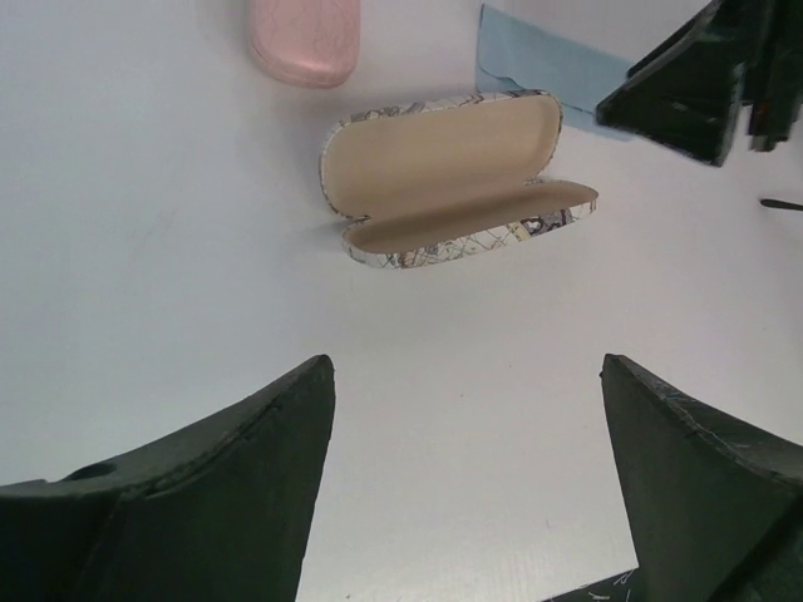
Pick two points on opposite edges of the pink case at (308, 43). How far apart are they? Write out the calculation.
Actual size ~ 5.8 cm
Edges: (251, 43), (358, 43)
Size in pixels = 358 - 251 = 107 px
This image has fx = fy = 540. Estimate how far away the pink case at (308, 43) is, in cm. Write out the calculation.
Distance from the camera = focal length * actual size / size in pixels = 540 * 5.8 / 107 = 29.3 cm
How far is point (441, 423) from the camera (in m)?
0.31
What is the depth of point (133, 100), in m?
0.28
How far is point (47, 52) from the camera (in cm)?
26.7
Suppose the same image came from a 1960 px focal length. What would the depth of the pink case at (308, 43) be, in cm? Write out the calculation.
Distance from the camera = focal length * actual size / size in pixels = 1960 * 5.8 / 107 = 106.2 cm
